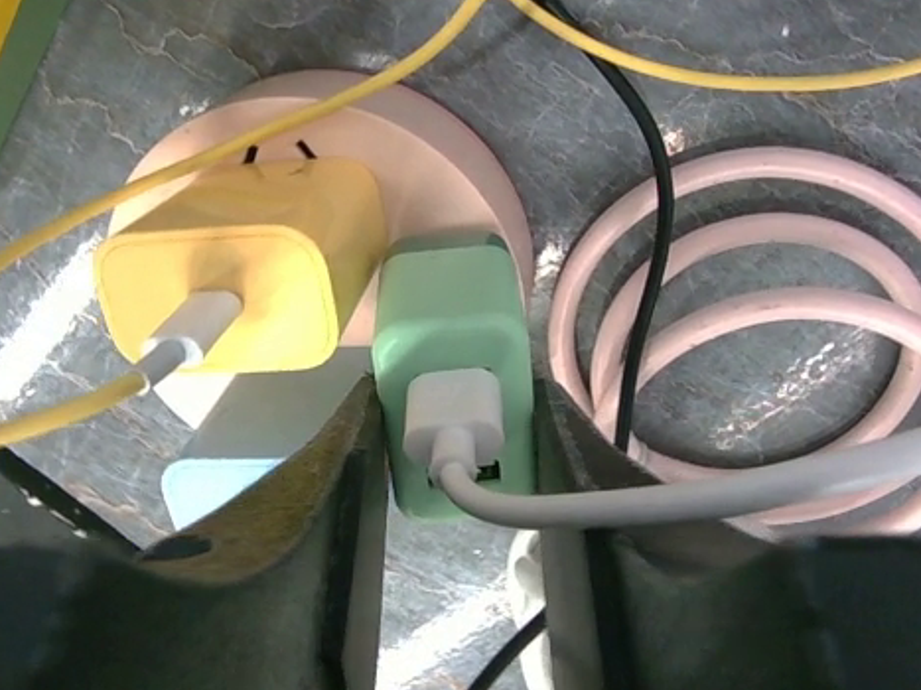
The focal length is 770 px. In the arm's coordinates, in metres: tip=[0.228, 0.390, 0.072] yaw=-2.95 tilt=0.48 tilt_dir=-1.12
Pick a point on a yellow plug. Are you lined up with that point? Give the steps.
Yellow plug: pixel (243, 276)
Going straight down, the gripper lands at: (465, 395)
Error right in the image ≈ -0.035 m
Error up in the image ≈ 0.029 m
Image right, in the arm's axes = (cos(yaw), sin(yaw)) = (cos(-2.95), sin(-2.95)) = (-0.982, -0.190)
Image up, in the arm's axes = (-sin(yaw), cos(yaw)) = (0.190, -0.982)
Move = error right × image right + error up × image up = -0.035 × (-0.982, -0.190) + 0.029 × (0.190, -0.982) = (0.040, -0.022) m
Goal = tip + move = (0.228, 0.390) + (0.040, -0.022) = (0.268, 0.368) m
Length of the move = √(0.040² + (-0.022)²) = 0.046 m
Lined up (within 0.02 m)? 0.046 ≥ 0.02, so no
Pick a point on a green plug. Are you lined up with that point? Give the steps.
Green plug: pixel (450, 330)
Going straight down, the gripper lands at: (465, 395)
Error right in the image ≈ 0.000 m
Error up in the image ≈ 0.023 m
Image right, in the arm's axes = (cos(yaw), sin(yaw)) = (cos(-2.95), sin(-2.95)) = (-0.982, -0.190)
Image up, in the arm's axes = (-sin(yaw), cos(yaw)) = (0.190, -0.982)
Move = error right × image right + error up × image up = 0.000 × (-0.982, -0.190) + 0.023 × (0.190, -0.982) = (0.004, -0.023) m
Goal = tip + move = (0.228, 0.390) + (0.004, -0.023) = (0.232, 0.367) m
Length of the move = √(0.004² + (-0.023)²) = 0.023 m
Lined up (within 0.02 m)? 0.023 ≥ 0.02, so no
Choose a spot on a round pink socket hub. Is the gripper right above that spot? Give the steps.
Round pink socket hub: pixel (440, 138)
Going straight down, the gripper lands at: (465, 395)
Error right in the image ≈ -0.010 m
Error up in the image ≈ 0.042 m
Image right, in the arm's axes = (cos(yaw), sin(yaw)) = (cos(-2.95), sin(-2.95)) = (-0.982, -0.190)
Image up, in the arm's axes = (-sin(yaw), cos(yaw)) = (0.190, -0.982)
Move = error right × image right + error up × image up = -0.010 × (-0.982, -0.190) + 0.042 × (0.190, -0.982) = (0.018, -0.039) m
Goal = tip + move = (0.228, 0.390) + (0.018, -0.039) = (0.246, 0.351) m
Length of the move = √(0.018² + (-0.039)²) = 0.043 m
Lined up (within 0.02 m)? 0.043 ≥ 0.02, so no
